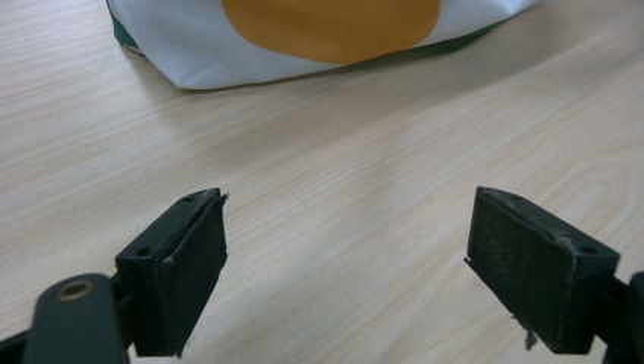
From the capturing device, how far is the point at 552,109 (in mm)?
208

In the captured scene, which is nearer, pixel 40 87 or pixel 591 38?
pixel 40 87

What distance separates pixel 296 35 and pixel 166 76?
0.07 m

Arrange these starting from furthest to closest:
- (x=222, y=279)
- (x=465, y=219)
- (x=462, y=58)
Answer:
(x=462, y=58) > (x=465, y=219) > (x=222, y=279)

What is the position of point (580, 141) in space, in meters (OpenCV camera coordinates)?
(0.154, -0.024, 0.195)

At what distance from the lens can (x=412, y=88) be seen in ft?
0.66

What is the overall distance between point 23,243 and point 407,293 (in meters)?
0.15

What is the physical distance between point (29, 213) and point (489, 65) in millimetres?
268

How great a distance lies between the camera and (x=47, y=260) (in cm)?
12.0

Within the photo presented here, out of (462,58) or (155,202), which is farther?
(462,58)

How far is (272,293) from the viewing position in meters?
0.12

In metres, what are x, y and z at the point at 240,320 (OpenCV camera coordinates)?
(-0.029, 0.049, 0.117)

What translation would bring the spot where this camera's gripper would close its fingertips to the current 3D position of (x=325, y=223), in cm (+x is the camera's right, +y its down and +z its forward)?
(-0.8, 1.0, 2.9)

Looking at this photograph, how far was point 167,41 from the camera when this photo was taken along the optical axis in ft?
0.51

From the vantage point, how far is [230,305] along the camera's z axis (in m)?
0.12

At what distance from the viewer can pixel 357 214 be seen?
0.15m

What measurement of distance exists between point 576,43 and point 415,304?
0.26 metres

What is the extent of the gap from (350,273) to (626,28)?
0.34 metres

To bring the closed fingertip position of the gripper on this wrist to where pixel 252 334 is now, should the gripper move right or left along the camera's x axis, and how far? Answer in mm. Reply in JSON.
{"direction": "left", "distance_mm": 34}

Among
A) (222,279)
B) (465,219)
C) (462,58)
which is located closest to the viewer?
(222,279)

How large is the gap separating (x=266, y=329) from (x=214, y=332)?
0.70 inches

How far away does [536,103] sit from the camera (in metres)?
0.21

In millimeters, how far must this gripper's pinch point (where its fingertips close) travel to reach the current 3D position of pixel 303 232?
34

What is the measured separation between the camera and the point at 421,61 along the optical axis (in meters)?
0.22

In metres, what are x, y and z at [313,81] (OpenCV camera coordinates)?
(-0.005, -0.059, 0.193)

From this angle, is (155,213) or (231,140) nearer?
(155,213)

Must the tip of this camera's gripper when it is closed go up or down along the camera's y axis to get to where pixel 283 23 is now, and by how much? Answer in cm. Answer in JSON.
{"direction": "up", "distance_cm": 8.2}
